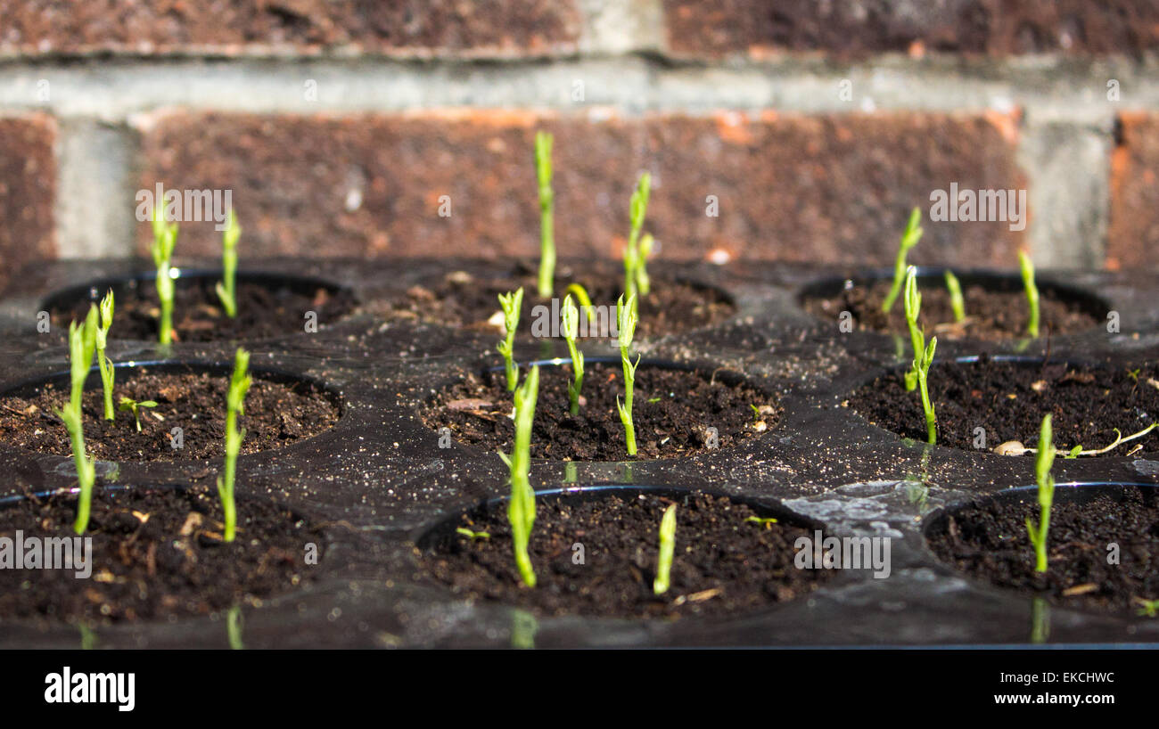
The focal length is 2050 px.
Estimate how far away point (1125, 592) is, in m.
0.312
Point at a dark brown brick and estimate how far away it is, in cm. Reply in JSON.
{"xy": [591, 181], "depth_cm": 50.6}
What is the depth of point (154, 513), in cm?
33.2
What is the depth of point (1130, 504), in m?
0.348
